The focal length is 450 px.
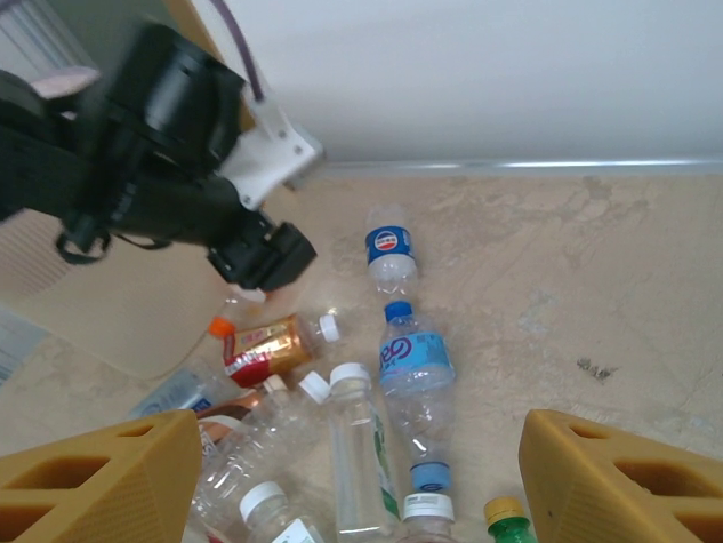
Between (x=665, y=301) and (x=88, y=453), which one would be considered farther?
(x=665, y=301)

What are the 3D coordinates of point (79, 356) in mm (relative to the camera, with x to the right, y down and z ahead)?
(-421, 126, 663)

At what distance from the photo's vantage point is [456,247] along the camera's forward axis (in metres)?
0.563

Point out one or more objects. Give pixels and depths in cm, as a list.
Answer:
- blue-labelled bottle (415, 361): 42.3 cm

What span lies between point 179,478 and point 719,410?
0.435m

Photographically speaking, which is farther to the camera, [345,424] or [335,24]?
[335,24]

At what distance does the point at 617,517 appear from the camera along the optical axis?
61 mm

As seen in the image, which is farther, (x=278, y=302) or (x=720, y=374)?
(x=278, y=302)

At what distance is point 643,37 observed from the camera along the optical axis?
1.684 feet

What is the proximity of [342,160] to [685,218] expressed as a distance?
21.92 inches

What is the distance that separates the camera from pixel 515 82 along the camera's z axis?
61.0cm

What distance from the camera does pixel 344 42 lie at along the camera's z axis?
2.159 ft

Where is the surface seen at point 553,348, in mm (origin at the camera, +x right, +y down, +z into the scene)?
(188, 75, 442)

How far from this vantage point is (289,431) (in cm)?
44.7

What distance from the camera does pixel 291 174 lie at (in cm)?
35.0

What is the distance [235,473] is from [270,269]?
204 mm

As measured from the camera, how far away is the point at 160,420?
0.278 ft

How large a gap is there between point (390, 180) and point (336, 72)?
19.2cm
